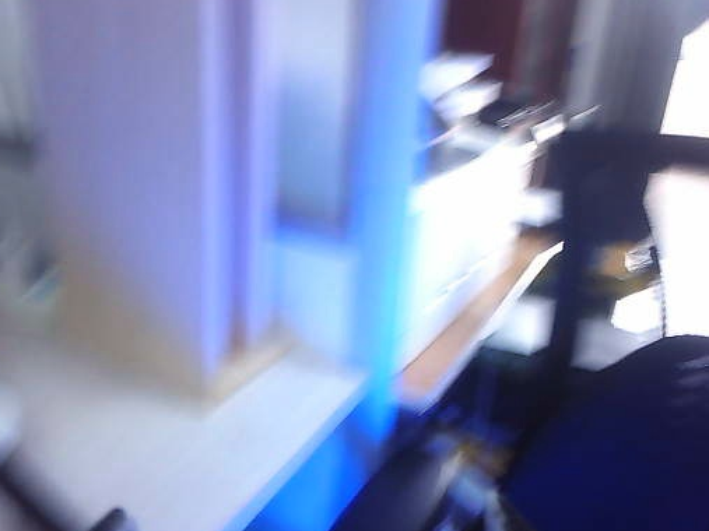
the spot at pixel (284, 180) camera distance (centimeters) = 61.4
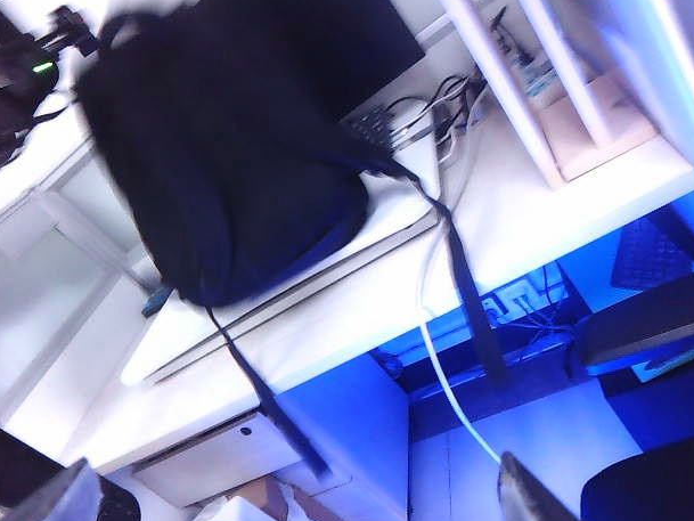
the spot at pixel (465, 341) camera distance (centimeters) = 150.1
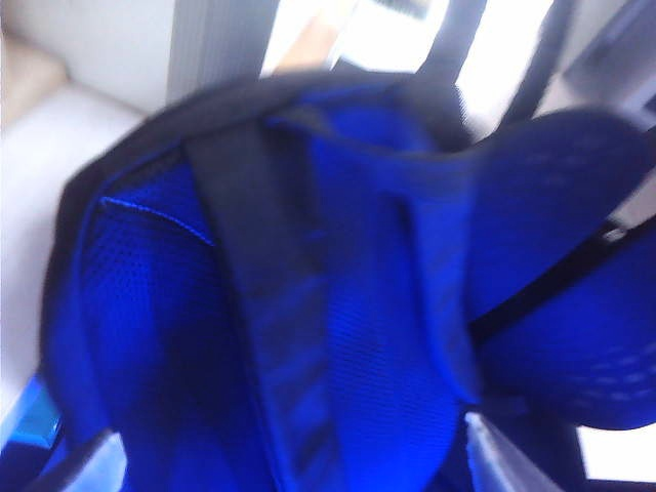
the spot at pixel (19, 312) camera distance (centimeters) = 22.1
